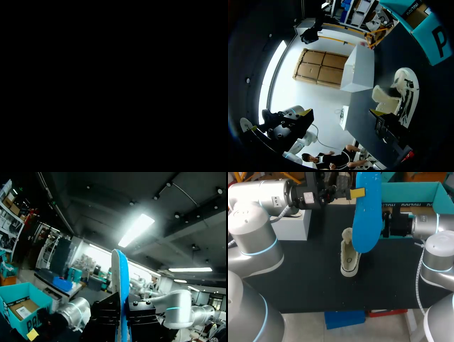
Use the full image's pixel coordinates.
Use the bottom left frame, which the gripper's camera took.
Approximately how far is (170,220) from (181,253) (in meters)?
1.70

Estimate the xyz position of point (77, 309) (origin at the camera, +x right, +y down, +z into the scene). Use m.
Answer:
(-0.160, 0.216, 0.326)

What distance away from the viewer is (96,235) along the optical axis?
6513mm

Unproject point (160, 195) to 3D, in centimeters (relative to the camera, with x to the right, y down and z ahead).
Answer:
(109.8, -155.0, 169.7)

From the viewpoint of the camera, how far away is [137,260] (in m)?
6.14

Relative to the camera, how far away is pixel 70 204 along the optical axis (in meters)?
3.27

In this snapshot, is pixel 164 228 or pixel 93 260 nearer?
pixel 164 228

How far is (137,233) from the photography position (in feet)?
7.82

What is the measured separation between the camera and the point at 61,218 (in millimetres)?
4079

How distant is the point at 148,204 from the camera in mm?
2175

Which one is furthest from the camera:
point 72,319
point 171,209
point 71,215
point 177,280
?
point 177,280

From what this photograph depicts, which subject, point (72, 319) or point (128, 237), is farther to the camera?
point (128, 237)

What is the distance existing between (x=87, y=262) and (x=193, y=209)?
6668 millimetres

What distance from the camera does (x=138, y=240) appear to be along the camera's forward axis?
15.225ft

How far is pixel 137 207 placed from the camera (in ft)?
8.30

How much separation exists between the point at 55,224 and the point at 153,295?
5.72m

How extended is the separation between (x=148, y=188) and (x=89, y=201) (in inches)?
76.86

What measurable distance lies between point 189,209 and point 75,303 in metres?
2.75

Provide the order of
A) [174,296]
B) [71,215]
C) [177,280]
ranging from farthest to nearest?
[177,280] > [71,215] > [174,296]

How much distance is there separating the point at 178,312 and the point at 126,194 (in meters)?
2.82

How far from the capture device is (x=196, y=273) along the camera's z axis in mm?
3771

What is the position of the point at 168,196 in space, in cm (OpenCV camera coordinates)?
(127.5, -149.5, 156.8)

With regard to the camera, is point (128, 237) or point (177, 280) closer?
point (128, 237)
